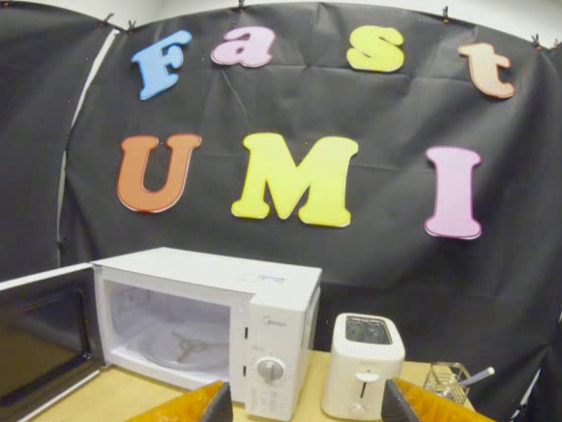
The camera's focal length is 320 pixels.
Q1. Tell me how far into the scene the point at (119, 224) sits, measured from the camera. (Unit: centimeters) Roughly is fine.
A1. 94 cm

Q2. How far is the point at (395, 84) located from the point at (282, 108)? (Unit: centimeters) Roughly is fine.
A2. 37 cm

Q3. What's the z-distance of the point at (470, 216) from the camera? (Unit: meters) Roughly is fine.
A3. 0.75 m

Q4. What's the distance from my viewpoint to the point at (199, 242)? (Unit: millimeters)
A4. 940 mm

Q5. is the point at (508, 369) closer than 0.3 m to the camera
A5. No

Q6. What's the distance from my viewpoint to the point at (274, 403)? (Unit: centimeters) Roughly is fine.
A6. 40 cm

